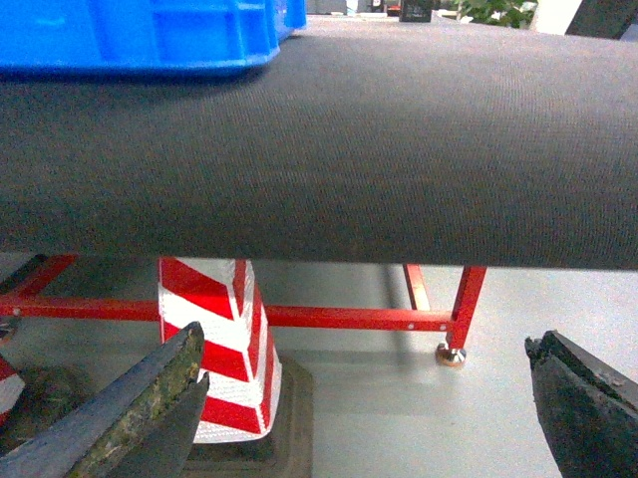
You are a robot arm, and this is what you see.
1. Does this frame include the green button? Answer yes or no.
No.
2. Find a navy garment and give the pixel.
No navy garment visible.
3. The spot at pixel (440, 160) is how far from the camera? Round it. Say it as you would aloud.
Eighteen centimetres.
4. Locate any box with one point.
(141, 34)
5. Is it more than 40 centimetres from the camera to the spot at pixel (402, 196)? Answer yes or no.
No.
